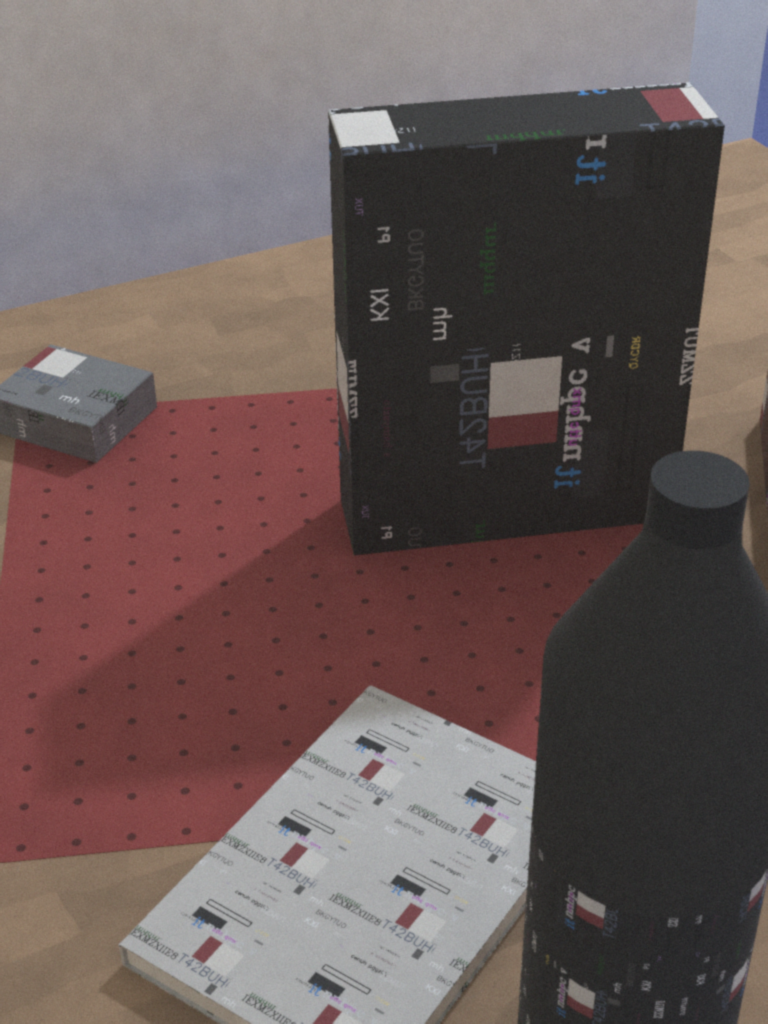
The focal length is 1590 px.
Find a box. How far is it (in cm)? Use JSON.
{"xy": [515, 308], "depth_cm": 86.6}
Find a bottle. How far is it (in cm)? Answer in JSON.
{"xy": [653, 772], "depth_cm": 50.7}
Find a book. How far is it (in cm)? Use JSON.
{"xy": [353, 880], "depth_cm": 73.9}
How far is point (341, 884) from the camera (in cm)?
73.7
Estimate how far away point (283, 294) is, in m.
1.205
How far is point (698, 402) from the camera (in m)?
1.083
